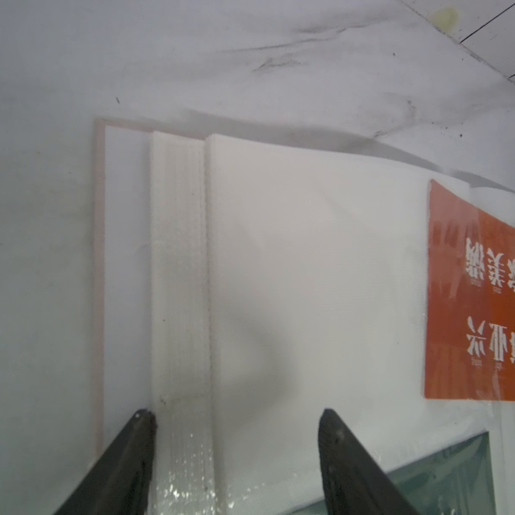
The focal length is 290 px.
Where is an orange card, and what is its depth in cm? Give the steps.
Pixel: (490, 340)
Edge pixels: (490, 400), (495, 218)
Apparent span = √((495 - 490)² + (400 - 218)²) = 182 px
Physical span ≈ 10.4 cm
Depth = focal length · physical span / apparent span = 290 · 10.4 / 182 = 16.6 cm
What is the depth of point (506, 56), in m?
0.245
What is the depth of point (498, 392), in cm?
16.8
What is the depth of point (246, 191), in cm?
11.4
